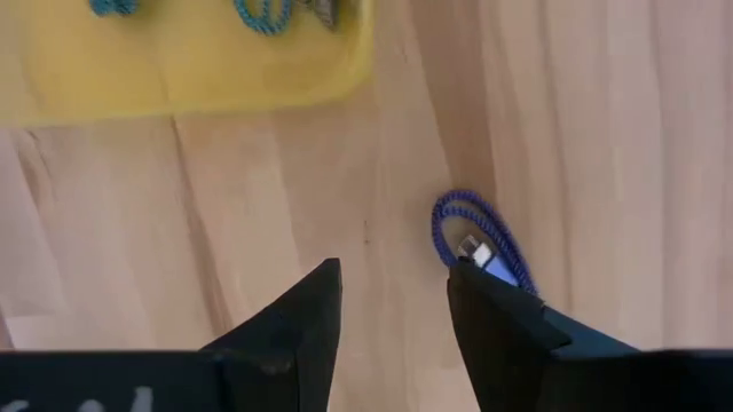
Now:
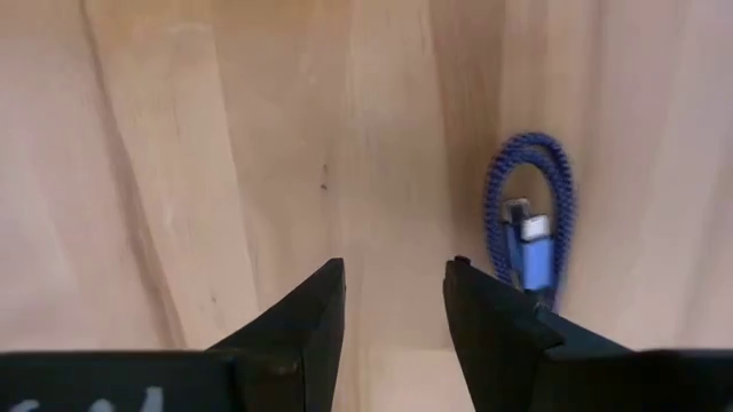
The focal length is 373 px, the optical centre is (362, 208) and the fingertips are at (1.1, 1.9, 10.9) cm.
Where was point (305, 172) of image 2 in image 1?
[350, 231]
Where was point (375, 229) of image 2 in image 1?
[409, 271]
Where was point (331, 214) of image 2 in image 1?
[374, 262]
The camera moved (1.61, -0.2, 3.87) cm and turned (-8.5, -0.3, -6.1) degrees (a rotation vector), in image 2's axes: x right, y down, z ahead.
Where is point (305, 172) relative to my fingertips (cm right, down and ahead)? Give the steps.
In image 1: (350, 231)
Lens distortion: small
Without the rotation = (350, 231) rotated by (8.5, 0.3, 6.1) degrees = (353, 174)
Disparity in x = 353 - 305 = 48 px
Pixels from centre = 353 - 362 = -9 px
Depth = (focal length * move right - pixels from centre * move ahead) / disparity = (373 * 1.61 - (-9) * 3.87) / 48 = (600.53 - (-34.83)) / 48 = 635.36 / 48 = 13.2 cm
Right of the camera = (x - centre x) * depth / focal length = (305 - 362) * 13.2 / 373 = -2.0 cm
Down from the camera = (y - centre y) * depth / focal length = (172 - 208) * 13.2 / 373 = -1.3 cm
Offset = (right, down, depth) - fingertips = (-2.0, -1.3, 13.2) - (1.1, 1.9, 10.9) = (-3.1, -3.2, 2.3) cm
Between the fingers? no
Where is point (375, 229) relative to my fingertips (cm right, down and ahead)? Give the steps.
In image 1: (409, 271)
Lens distortion: small
Without the rotation = (409, 271) rotated by (8.5, 0.3, 6.1) degrees = (406, 220)
Disparity in x = 406 - 375 = 31 px
Pixels from centre = 406 - 362 = 44 px
Depth = (focal length * move right - pixels from centre * move ahead) / disparity = (373 * 1.61 - 44 * 3.87) / 31 = (600.53 - 170.28) / 31 = 430.25 / 31 = 13.9 cm
Right of the camera = (x - centre x) * depth / focal length = (375 - 362) * 13.9 / 373 = 0.5 cm
Down from the camera = (y - centre y) * depth / focal length = (229 - 208) * 13.9 / 373 = 0.8 cm
Offset = (right, down, depth) - fingertips = (0.5, 0.8, 13.9) - (1.1, 1.9, 10.9) = (-0.6, -1.1, 3.0) cm
Between the fingers? no
